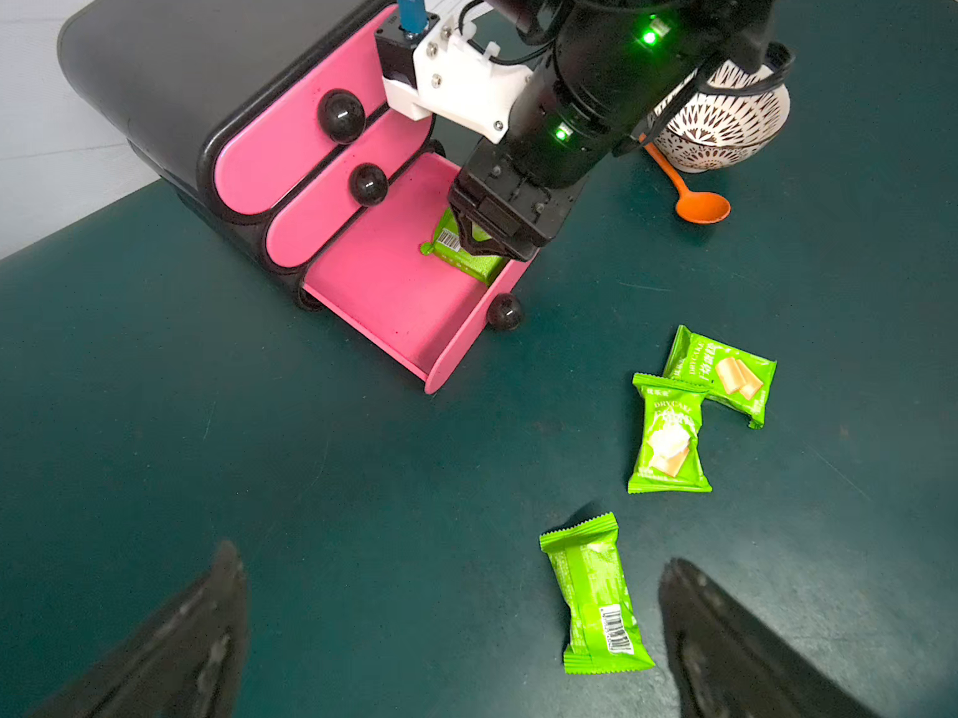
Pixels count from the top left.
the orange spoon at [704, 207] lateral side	right
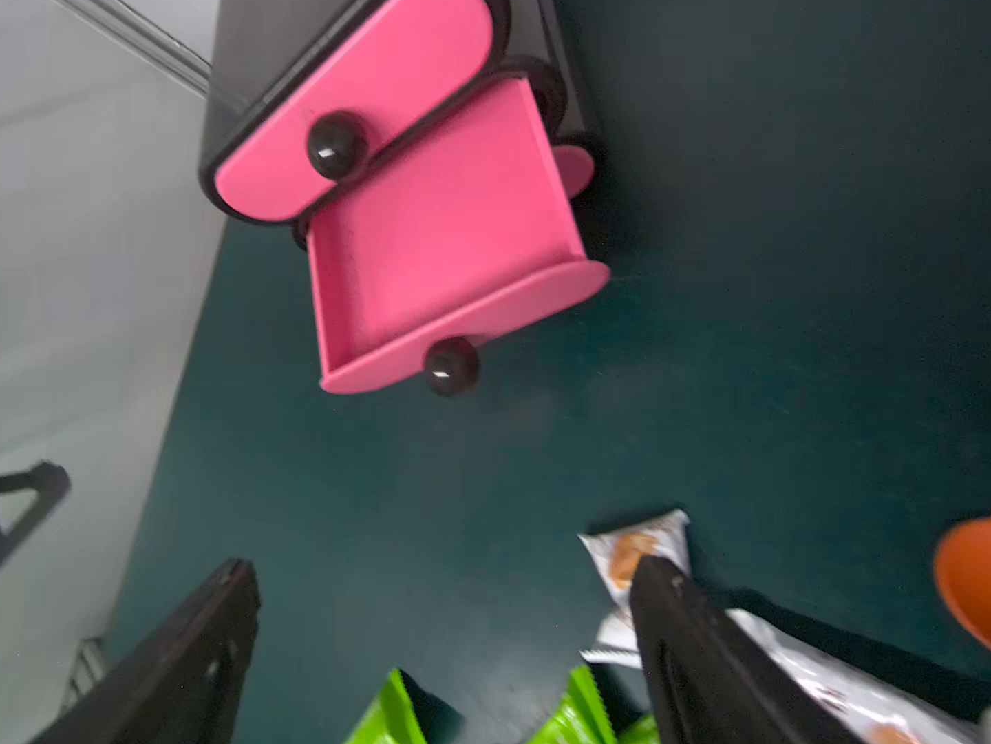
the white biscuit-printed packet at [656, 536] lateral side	right
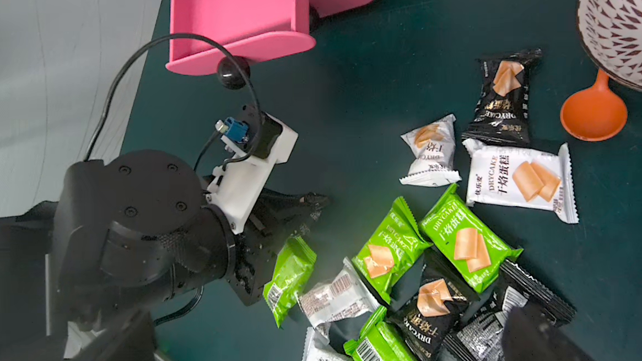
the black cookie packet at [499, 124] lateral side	right
